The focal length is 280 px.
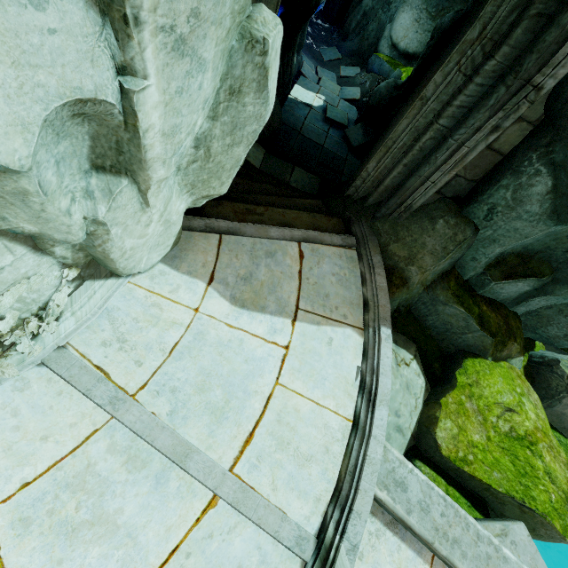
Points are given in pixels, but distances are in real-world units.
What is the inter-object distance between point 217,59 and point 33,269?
2402mm

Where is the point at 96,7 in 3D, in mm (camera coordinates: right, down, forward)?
(-912, -1343, 1380)

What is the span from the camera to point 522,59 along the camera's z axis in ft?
11.0

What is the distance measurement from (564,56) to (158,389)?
6.05m

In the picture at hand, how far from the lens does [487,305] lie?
5.95m

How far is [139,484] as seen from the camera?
9.79 feet

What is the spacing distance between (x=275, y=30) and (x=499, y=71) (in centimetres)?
326

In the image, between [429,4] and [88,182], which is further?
[429,4]

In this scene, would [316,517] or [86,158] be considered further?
[316,517]

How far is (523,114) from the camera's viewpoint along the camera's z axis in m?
3.79

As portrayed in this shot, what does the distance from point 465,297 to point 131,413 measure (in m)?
6.05

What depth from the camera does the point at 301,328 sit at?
4473 millimetres

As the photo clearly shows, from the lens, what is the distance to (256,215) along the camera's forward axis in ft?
17.5

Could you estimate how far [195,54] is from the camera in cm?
179

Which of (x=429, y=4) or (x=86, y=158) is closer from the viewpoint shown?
(x=86, y=158)

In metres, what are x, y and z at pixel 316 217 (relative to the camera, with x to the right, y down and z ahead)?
(0.67, -1.36, 5.86)

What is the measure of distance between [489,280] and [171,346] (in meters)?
6.01

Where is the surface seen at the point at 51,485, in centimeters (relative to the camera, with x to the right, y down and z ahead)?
(-225, 195, 275)

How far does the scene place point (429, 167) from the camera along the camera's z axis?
459cm

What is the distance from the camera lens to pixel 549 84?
3355 millimetres

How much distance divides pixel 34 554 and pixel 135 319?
229 cm

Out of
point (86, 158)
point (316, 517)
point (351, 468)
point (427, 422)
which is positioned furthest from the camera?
point (427, 422)

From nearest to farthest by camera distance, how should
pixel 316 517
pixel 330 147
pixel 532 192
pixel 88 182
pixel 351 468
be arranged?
pixel 88 182, pixel 316 517, pixel 351 468, pixel 532 192, pixel 330 147
